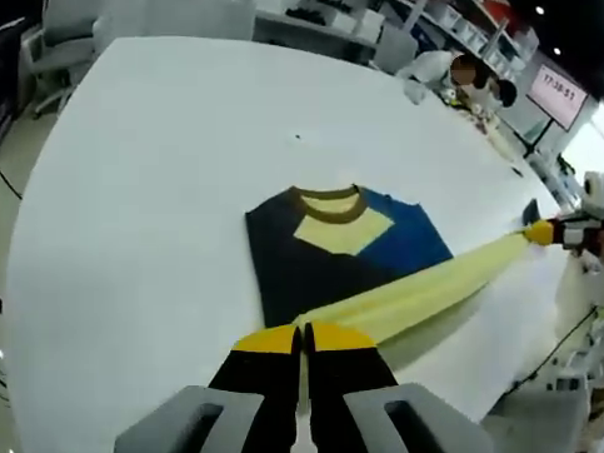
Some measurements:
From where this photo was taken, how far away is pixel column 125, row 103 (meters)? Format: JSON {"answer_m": 0.388}
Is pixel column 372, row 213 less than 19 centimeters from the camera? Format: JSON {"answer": false}
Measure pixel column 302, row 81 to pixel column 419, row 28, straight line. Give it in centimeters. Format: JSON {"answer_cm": 306.0}
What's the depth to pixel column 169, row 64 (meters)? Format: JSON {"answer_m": 0.518}
